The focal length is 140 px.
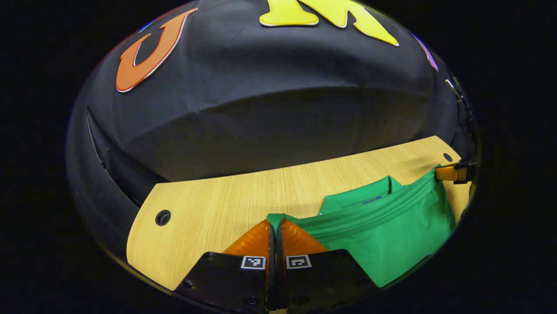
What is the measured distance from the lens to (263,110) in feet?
0.700

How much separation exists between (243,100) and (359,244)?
299 millimetres

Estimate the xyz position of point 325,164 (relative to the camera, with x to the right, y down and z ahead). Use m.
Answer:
(0.109, 0.009, 0.302)

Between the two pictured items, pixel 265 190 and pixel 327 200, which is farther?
pixel 265 190

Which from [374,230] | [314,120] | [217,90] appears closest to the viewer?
[374,230]

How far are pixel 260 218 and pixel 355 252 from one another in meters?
0.163

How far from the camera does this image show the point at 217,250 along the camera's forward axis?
0.166 m

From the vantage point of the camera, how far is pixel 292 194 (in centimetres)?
25.1

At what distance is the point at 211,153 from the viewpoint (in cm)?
25.4

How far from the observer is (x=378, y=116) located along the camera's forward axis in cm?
22.6

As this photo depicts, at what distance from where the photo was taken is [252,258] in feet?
0.206

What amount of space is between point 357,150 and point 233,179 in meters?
0.294

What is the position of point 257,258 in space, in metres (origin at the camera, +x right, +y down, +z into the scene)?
(-0.012, 0.066, 0.063)

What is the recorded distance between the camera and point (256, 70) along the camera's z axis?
6.86 inches

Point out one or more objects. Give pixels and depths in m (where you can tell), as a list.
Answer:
- wooden table (226, 200): 0.260 m
- green polo shirt (392, 227)
- collar (370, 196): 0.196 m

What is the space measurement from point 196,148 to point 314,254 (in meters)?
0.272

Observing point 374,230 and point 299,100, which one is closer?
point 374,230

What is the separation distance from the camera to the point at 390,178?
195 millimetres
